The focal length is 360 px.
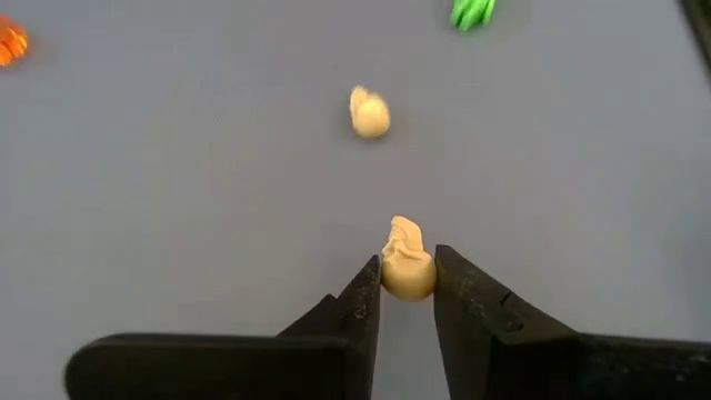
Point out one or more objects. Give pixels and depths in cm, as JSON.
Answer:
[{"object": "cream skull trinket", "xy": [408, 265], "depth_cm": 9.6}]

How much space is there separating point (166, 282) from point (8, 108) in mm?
108

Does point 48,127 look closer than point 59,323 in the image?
No

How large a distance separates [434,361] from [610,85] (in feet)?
0.497

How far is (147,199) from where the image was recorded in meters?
0.134

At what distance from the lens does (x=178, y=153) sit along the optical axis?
0.142m

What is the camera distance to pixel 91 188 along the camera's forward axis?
135 mm

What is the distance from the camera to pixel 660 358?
3.4 centimetres

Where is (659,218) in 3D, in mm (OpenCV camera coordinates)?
(118, 6, 140)

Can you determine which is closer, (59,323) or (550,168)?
(59,323)

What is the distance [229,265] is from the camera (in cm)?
12.5

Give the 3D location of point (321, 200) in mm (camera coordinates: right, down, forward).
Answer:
(-14, -1, 137)

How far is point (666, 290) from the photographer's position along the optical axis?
128mm

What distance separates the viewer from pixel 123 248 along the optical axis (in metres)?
0.126

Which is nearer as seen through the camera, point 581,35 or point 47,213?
point 47,213

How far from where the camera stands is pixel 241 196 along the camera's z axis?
0.446 ft

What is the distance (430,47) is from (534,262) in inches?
4.31

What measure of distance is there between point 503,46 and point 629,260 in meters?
0.111
